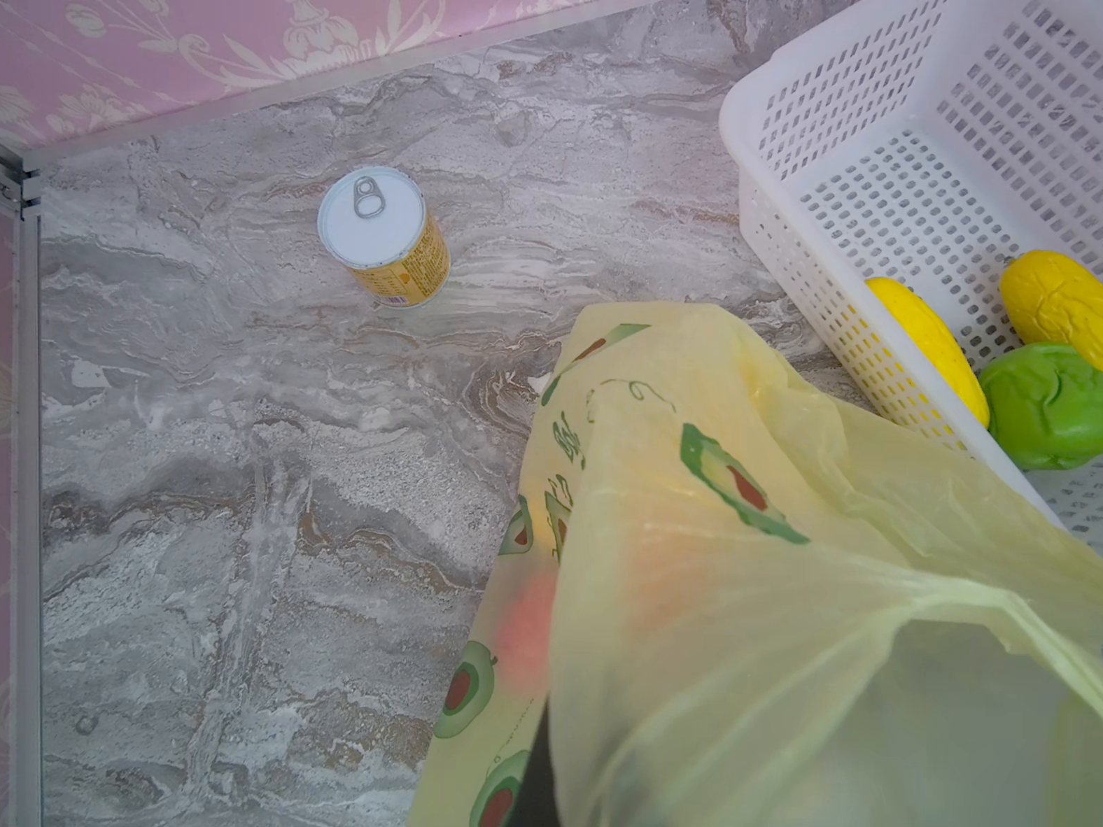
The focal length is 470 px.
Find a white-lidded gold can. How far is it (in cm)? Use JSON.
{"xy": [384, 236], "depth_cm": 32.6}
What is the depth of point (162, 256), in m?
0.39
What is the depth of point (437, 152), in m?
0.41
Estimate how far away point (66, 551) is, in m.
0.34
